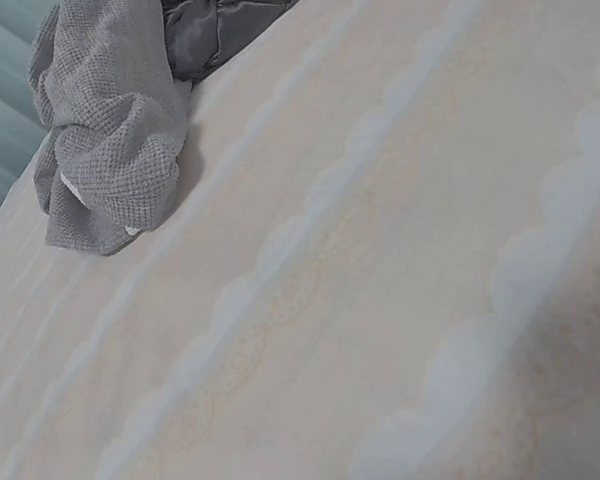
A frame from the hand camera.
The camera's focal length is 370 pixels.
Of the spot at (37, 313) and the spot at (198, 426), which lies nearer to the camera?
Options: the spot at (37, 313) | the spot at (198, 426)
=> the spot at (198, 426)
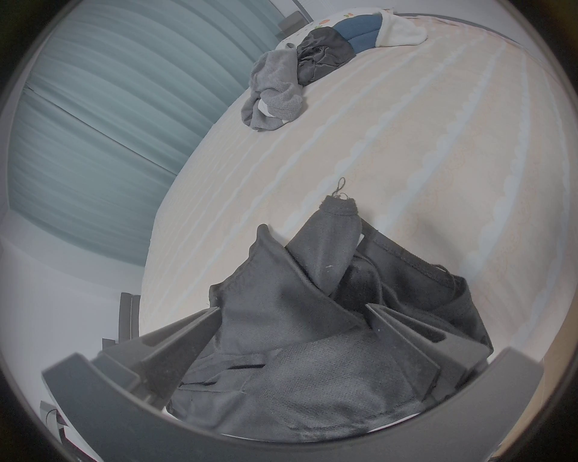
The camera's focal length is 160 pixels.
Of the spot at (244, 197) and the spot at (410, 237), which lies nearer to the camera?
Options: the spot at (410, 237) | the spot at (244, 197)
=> the spot at (410, 237)
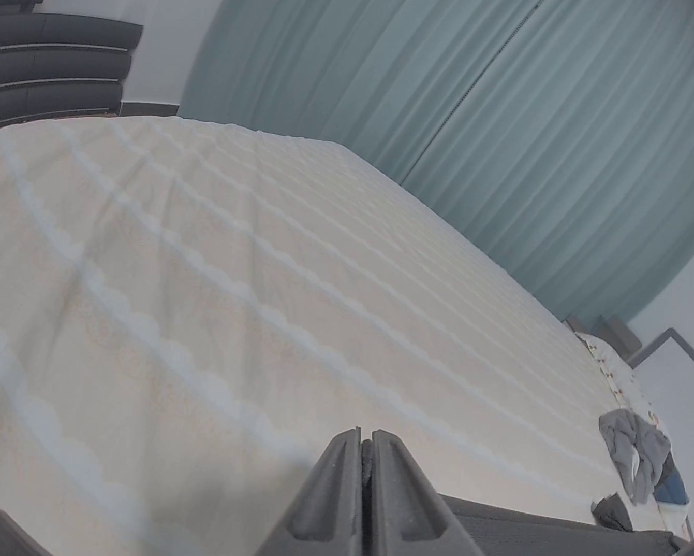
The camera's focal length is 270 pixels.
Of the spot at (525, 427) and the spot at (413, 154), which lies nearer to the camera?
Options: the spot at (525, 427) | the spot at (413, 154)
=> the spot at (525, 427)
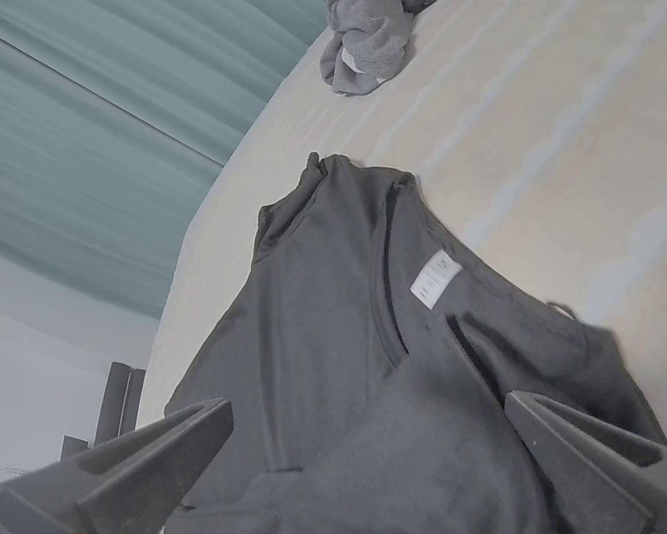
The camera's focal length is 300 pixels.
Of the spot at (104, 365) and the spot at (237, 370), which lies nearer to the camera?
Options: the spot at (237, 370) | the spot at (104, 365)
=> the spot at (237, 370)
